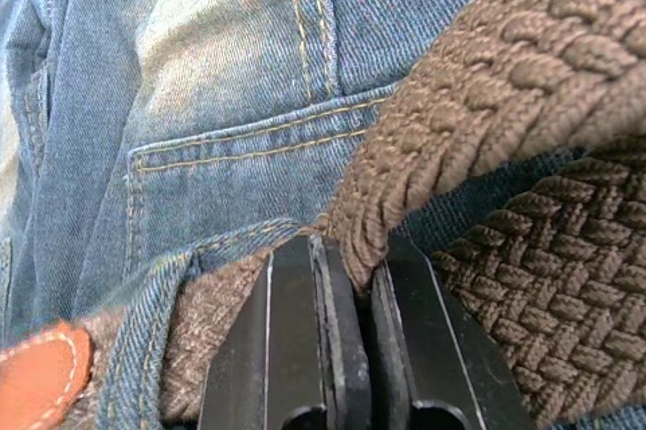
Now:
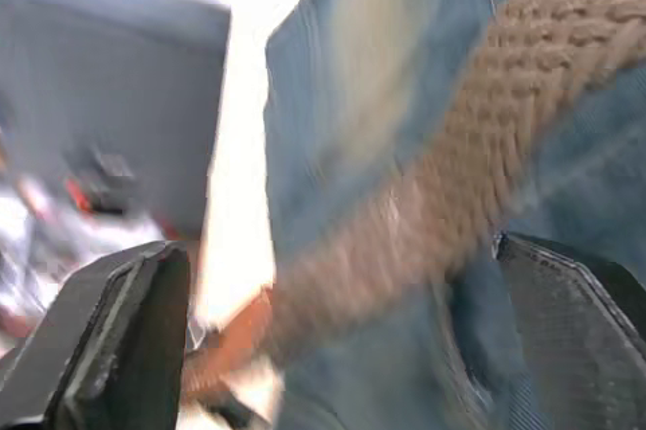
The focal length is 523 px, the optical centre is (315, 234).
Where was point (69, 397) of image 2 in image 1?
on the gripper
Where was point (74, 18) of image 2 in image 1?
out of view
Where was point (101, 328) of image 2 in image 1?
on the gripper
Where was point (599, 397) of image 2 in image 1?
on the gripper
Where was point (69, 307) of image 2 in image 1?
on the gripper
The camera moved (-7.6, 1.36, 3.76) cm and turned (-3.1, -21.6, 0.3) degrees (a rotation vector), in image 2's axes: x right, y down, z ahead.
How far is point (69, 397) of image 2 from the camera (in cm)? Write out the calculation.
Same point in image 1: it moves with the camera, so can't triangulate
Estimated depth ≈ 5.8 cm
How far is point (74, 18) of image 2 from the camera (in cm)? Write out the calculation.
Same point in image 1: out of view, so can't triangulate
Estimated depth ≈ 84.1 cm
